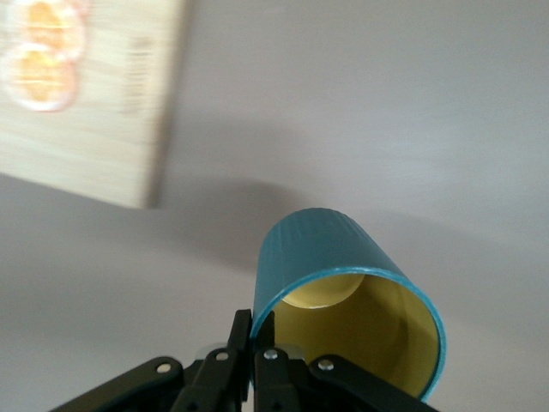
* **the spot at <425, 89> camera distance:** 29.4 centimeters
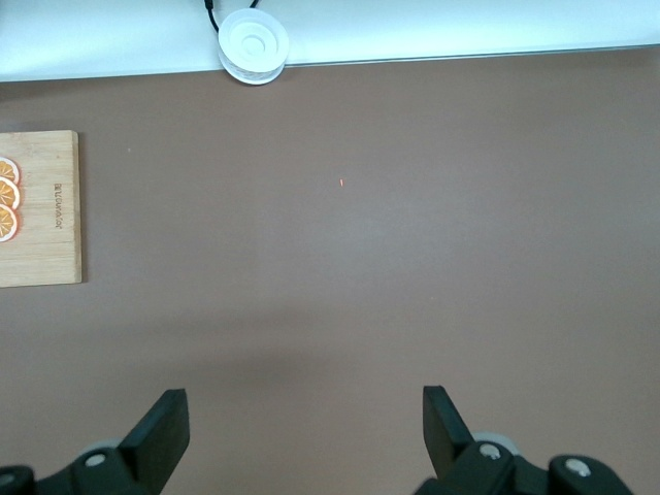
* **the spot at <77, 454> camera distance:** 59.9 centimeters
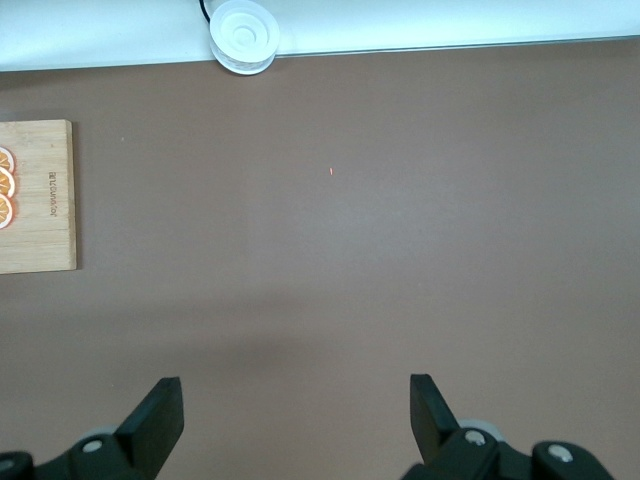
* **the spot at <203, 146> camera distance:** 62.1 centimeters
